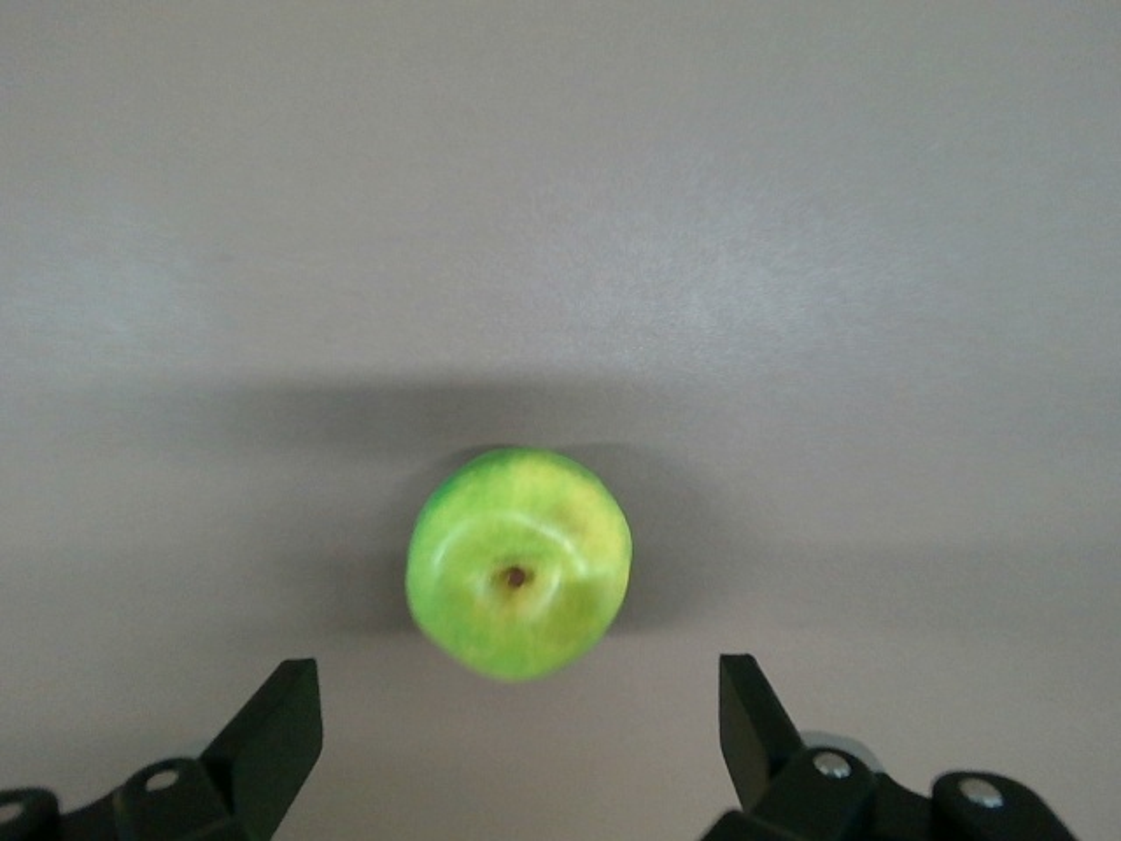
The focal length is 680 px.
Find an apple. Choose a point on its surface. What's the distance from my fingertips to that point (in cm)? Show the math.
Where the fingertips would meet: pixel (520, 670), depth: about 16.4 cm
Apple: pixel (519, 547), depth: about 22.4 cm
Forward = object depth - fingertip depth = 22.4 - 16.4 = 6.0 cm
Right of the fingertips: about -0.4 cm
Down from the fingertips: about -1.9 cm
Distance = sqrt(forward^2 + right^2 + down^2) = sqrt(6.0^2 + (-0.4)^2 + (-1.9)^2) = 6.3 cm
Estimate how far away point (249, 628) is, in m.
0.294
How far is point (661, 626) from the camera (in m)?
0.286
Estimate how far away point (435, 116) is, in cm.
26.6
